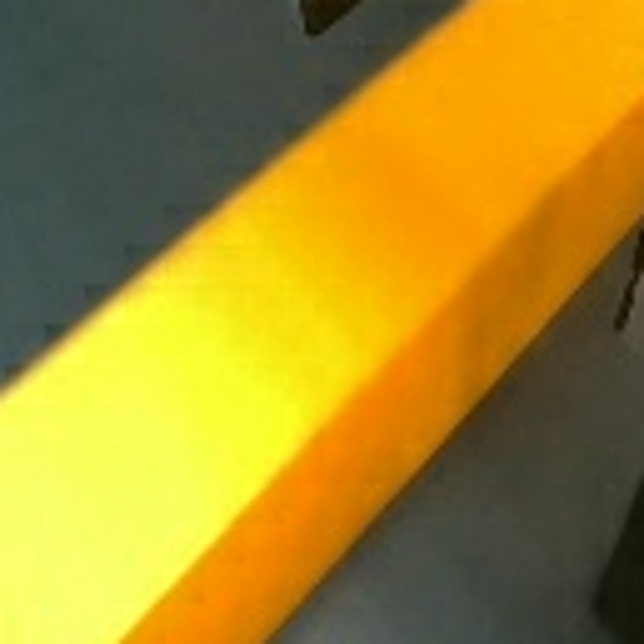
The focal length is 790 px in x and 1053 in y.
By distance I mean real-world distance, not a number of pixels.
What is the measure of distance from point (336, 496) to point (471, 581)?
1.19 inches

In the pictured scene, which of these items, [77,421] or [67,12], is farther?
[67,12]

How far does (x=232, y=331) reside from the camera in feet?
0.41

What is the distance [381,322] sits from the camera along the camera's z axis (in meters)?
0.12

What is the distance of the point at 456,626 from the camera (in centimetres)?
13.9

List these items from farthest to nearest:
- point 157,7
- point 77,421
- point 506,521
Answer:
point 157,7
point 506,521
point 77,421

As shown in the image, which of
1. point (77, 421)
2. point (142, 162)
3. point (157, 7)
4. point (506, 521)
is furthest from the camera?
point (157, 7)

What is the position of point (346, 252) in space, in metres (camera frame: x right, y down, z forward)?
(0.004, -0.009, 0.131)

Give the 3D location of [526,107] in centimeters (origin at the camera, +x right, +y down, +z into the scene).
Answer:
(3.8, -3.0, 14.1)

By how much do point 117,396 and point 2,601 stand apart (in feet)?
0.08

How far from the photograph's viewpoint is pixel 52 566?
4.41 inches

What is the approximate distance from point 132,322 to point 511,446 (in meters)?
0.07

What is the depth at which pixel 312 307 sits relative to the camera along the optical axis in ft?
0.42

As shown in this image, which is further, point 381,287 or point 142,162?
point 142,162

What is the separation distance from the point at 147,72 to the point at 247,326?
10.2cm

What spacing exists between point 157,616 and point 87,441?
2.3 centimetres

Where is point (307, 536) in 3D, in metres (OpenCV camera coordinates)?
(-0.002, 0.027, 0.131)

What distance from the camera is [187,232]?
0.18m

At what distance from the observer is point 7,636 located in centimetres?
10.8

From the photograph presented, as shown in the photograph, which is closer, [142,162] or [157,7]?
[142,162]

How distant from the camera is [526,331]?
157 mm

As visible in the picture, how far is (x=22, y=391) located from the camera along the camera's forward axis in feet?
0.41

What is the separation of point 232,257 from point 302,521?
0.113ft
